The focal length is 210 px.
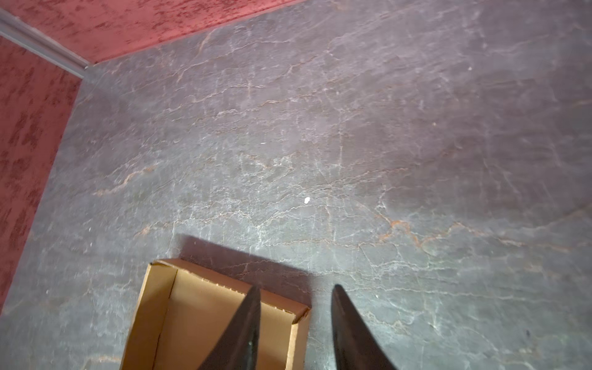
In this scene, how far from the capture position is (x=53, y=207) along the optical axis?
457 millimetres

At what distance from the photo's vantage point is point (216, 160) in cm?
30.9

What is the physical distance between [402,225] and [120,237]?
43.0 centimetres

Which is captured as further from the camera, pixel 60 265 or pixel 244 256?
pixel 60 265

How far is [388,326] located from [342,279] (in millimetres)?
52

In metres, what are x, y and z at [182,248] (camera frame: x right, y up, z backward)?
(-0.157, -0.093, -0.297)

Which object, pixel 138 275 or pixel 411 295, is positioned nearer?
pixel 411 295

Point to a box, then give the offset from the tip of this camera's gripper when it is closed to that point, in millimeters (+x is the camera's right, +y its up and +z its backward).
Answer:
(198, 304), offset (-120, -99, -171)

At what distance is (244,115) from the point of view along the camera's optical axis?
1.009 feet

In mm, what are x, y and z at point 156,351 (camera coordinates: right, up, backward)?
(-179, -212, -272)

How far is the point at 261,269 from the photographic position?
245 mm

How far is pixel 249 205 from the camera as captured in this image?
271mm

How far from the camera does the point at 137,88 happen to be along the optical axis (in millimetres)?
436

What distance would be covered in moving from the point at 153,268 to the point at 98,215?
237 mm

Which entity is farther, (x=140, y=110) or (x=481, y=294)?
(x=140, y=110)

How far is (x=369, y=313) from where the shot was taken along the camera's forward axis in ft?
0.641

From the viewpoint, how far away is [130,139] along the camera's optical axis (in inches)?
15.92

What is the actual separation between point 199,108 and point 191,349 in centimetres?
32.4
